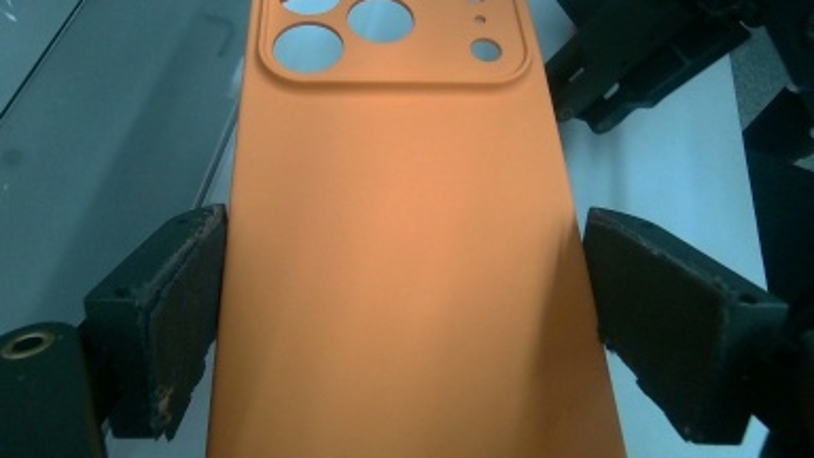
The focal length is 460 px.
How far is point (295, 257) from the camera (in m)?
0.084
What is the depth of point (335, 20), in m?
0.106
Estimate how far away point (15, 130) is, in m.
0.193
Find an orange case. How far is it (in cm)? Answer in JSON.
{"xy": [410, 346], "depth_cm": 8.0}
